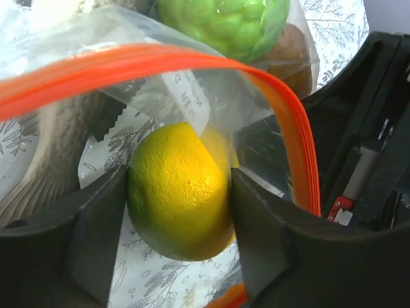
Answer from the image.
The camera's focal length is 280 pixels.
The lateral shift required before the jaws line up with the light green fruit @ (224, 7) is 25 millimetres right.
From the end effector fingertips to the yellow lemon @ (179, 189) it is 25 millimetres.
